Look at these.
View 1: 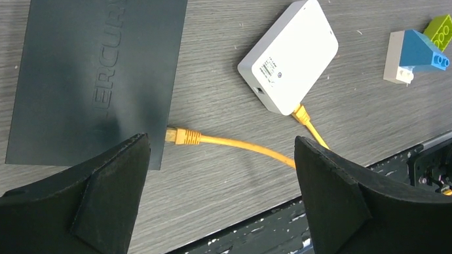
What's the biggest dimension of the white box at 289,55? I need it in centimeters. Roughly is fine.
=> 11 cm
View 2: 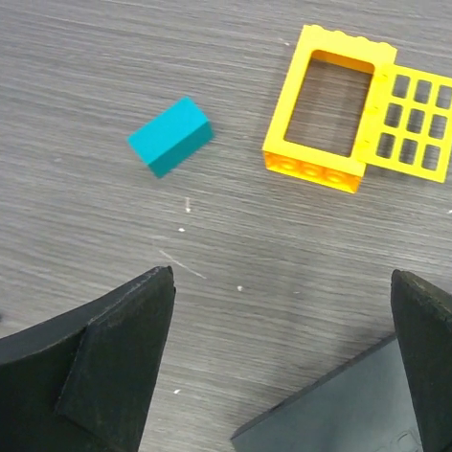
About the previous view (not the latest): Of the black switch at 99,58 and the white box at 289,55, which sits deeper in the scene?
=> the white box
